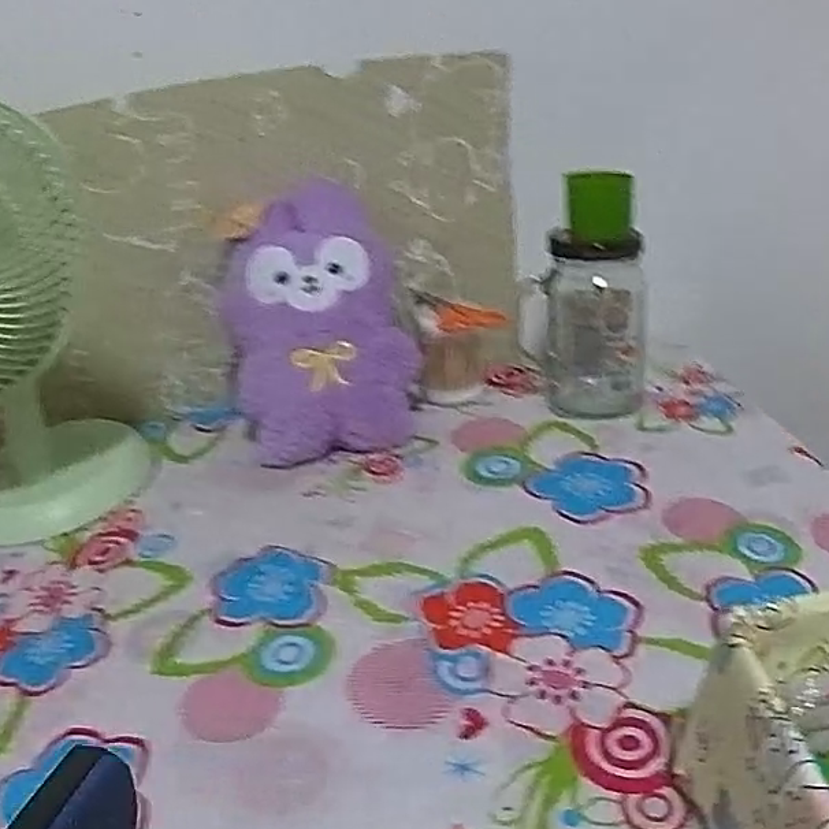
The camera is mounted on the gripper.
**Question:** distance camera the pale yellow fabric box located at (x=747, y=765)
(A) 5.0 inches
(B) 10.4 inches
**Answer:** (B) 10.4 inches

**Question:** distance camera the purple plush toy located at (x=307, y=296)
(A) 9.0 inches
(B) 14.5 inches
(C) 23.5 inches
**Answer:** (C) 23.5 inches

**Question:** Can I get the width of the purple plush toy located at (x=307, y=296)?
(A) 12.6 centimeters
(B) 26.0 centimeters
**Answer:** (A) 12.6 centimeters

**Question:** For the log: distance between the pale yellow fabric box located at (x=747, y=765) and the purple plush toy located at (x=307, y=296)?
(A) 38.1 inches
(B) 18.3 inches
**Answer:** (B) 18.3 inches

